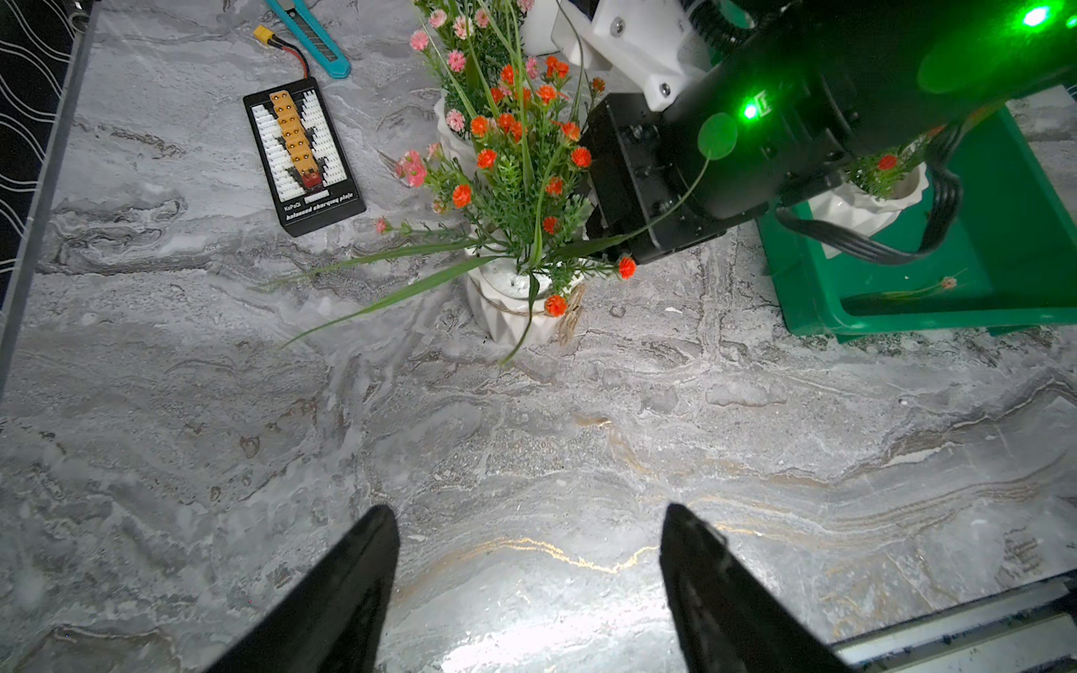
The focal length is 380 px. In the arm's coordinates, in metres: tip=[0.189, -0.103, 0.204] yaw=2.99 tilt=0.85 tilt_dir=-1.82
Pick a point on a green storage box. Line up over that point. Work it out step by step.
Green storage box: at (932, 315)
Spot straight below the gripper: (505, 496)
Offset right in the image ≈ 0.313 m
Offset up in the image ≈ 0.115 m
Image right, in the arm's axes = (cos(yaw), sin(yaw)) = (cos(2.99), sin(2.99)) = (-0.989, 0.151)
Image up, in the arm's axes = (-sin(yaw), cos(yaw)) = (-0.151, -0.989)
Move = offset right × image right + offset up × image up = 0.313 × (-0.989, 0.151) + 0.115 × (-0.151, -0.989) = (-0.327, -0.066) m
Goal = tip + move = (0.189, -0.103) + (-0.327, -0.066) = (-0.138, -0.169) m
Distance to move = √((-0.327)² + (-0.066)²) = 0.334 m
Lined up before moving (within 0.02 m)? 0.334 ≥ 0.02, so no
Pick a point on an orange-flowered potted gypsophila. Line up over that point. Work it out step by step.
Orange-flowered potted gypsophila: at (524, 175)
Spot straight below the gripper: (505, 496)
Offset right in the image ≈ 0.001 m
Offset up in the image ≈ 0.138 m
Image right, in the arm's axes = (cos(yaw), sin(yaw)) = (cos(2.99), sin(2.99)) = (-0.989, 0.151)
Image up, in the arm's axes = (-sin(yaw), cos(yaw)) = (-0.151, -0.989)
Move = offset right × image right + offset up × image up = 0.001 × (-0.989, 0.151) + 0.138 × (-0.151, -0.989) = (-0.022, -0.136) m
Goal = tip + move = (0.189, -0.103) + (-0.022, -0.136) = (0.167, -0.239) m
Distance to move = √((-0.022)² + (-0.136)²) = 0.138 m
Lined up before moving (within 0.02 m)? 0.138 ≥ 0.02, so no
